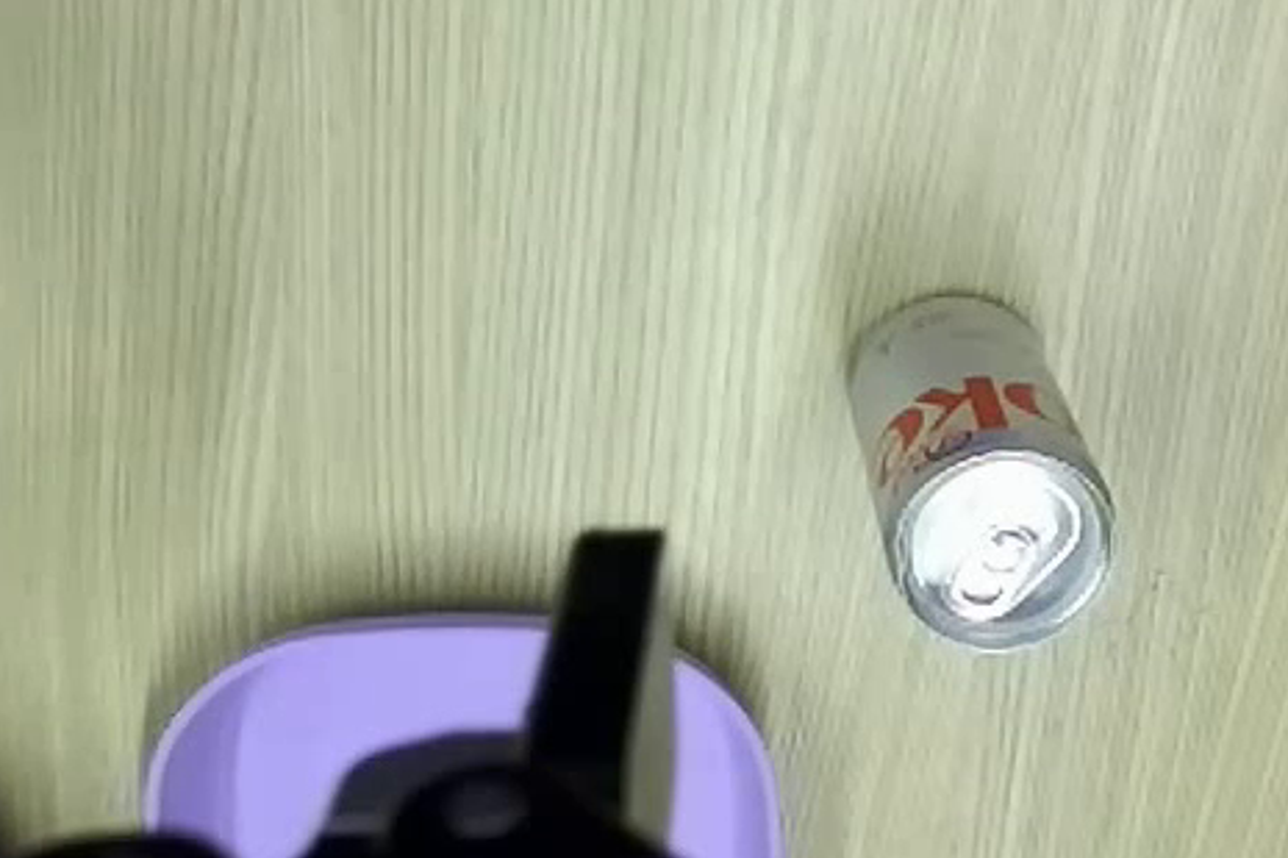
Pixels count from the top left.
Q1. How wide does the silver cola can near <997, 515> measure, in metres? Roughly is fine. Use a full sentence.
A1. From the image, the width of the silver cola can near <997, 515> is estimated at 0.05 metres.

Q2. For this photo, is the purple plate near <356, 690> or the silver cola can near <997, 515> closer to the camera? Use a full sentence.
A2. For the purple plate near <356, 690> versus the silver cola can near <997, 515>, closer to the camera is the silver cola can.

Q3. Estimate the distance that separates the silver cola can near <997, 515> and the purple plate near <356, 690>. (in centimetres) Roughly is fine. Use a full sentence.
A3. The silver cola can near <997, 515> and the purple plate near <356, 690> sit about 23 centimetres from each other.

